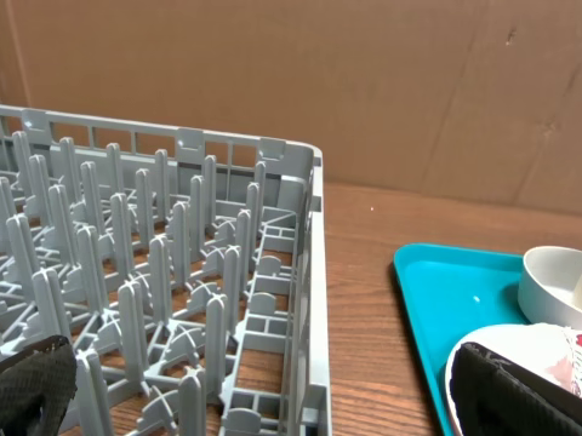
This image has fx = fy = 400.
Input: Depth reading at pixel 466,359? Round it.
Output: 4 in.
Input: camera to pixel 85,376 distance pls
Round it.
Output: 7 in.
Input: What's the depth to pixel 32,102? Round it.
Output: 24 in.
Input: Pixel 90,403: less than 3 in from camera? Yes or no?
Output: No.
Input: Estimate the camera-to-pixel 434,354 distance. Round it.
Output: 13 in.
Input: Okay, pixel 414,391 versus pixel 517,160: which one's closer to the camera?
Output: Pixel 414,391.
